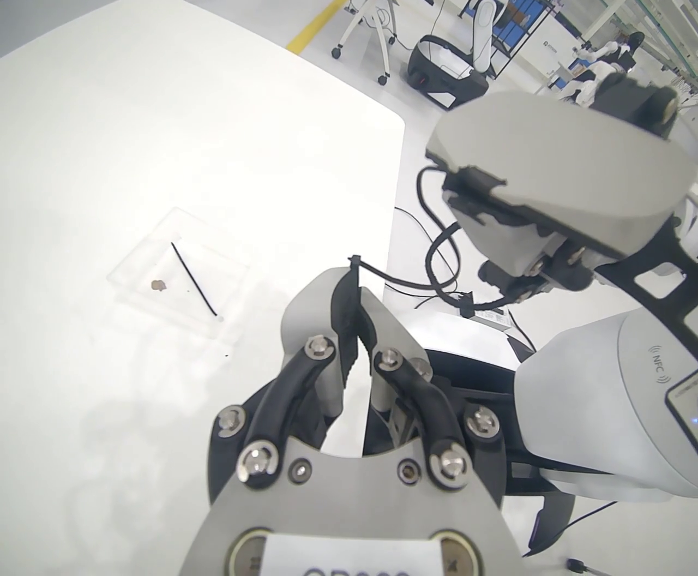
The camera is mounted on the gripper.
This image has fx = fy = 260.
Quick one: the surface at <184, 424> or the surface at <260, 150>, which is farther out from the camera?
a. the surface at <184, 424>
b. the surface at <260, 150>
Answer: b.
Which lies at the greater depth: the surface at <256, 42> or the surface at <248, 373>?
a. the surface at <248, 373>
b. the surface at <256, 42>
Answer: b.
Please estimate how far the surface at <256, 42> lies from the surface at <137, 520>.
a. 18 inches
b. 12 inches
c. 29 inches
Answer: c.
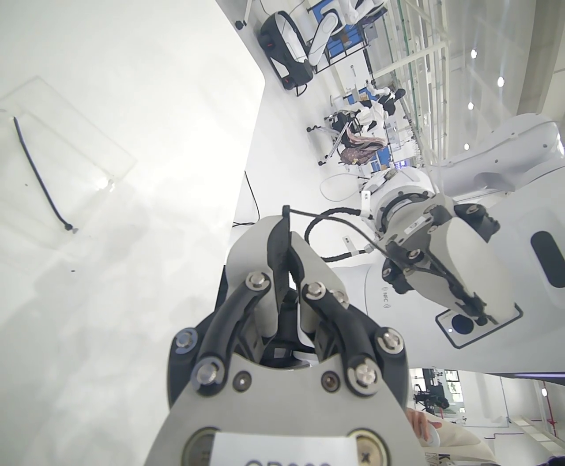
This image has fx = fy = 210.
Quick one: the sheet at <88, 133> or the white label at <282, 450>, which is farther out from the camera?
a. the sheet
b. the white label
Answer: a.
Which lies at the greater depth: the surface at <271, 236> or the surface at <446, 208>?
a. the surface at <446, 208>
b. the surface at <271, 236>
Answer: a.
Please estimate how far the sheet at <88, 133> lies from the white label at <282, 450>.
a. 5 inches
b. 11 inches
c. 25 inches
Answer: b.
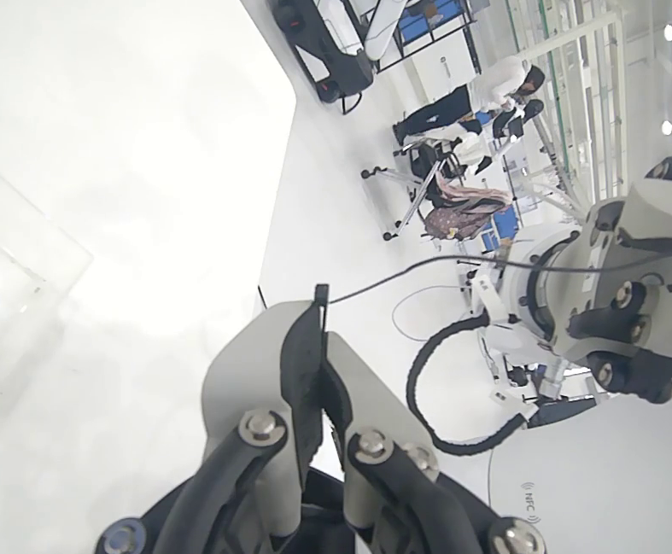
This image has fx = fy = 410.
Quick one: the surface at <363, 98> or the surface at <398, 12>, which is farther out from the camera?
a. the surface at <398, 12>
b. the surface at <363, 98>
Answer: b.
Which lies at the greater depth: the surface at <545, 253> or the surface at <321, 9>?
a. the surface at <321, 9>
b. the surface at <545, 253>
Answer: a.
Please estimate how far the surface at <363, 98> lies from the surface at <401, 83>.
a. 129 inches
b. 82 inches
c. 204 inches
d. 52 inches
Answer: d.
